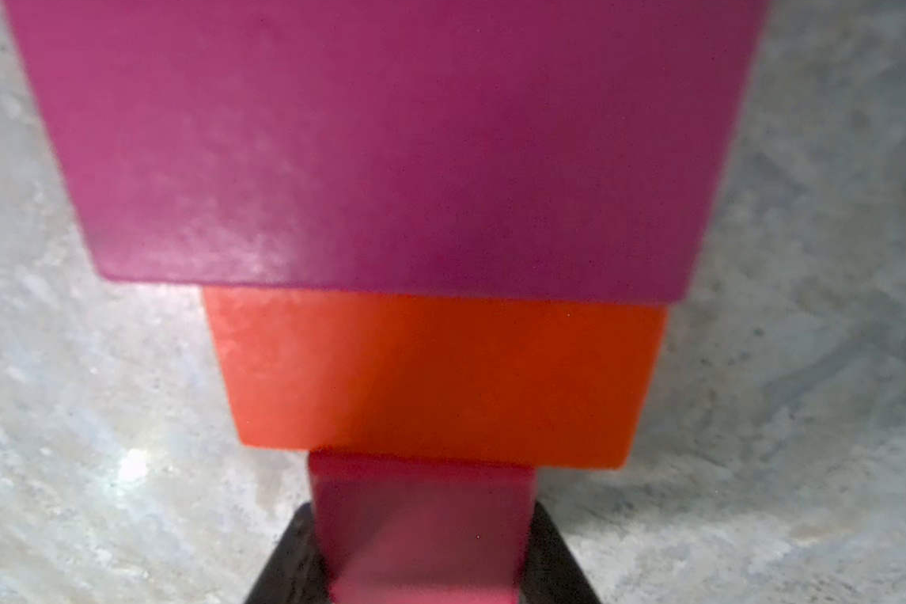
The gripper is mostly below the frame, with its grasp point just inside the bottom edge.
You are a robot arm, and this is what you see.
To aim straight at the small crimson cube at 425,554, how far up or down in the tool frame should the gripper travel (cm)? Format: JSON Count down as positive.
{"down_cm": -1.4}

